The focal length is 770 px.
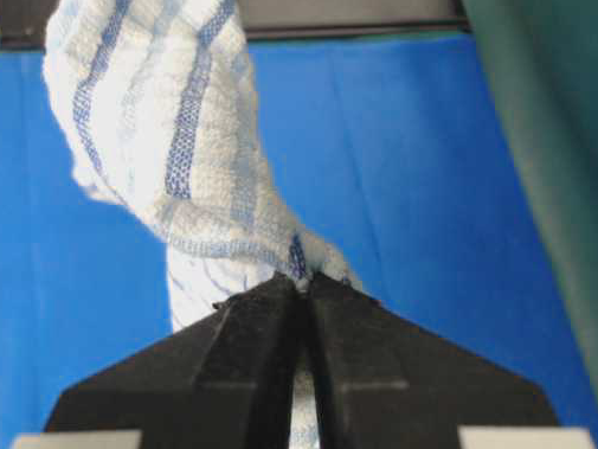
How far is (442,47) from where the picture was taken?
0.768 meters

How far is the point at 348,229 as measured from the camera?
65.0 centimetres

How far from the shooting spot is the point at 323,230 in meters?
0.645

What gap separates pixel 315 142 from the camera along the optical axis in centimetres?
68.9

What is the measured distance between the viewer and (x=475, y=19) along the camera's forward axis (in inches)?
30.57

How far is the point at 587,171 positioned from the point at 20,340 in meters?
0.462

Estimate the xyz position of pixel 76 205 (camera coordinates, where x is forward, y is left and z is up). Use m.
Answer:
(0.623, 0.180, 0.015)

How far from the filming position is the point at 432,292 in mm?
632

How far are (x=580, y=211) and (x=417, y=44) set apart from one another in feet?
0.791

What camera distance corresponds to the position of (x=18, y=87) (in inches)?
26.57

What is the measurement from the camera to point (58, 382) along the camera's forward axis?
55.1 cm

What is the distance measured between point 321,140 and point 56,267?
0.832 ft

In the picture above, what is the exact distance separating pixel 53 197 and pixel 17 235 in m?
0.043

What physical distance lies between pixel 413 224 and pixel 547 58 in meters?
0.184

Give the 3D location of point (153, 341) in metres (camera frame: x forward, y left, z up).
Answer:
(0.576, 0.109, -0.088)

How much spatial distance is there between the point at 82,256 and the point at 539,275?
0.378 metres

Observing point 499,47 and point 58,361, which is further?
point 499,47

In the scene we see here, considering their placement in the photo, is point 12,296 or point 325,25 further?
point 325,25

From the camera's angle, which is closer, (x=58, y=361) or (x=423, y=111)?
(x=58, y=361)

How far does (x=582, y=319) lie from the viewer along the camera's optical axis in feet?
2.059

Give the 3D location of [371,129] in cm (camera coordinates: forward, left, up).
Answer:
(70.5, -6.6, 8.6)
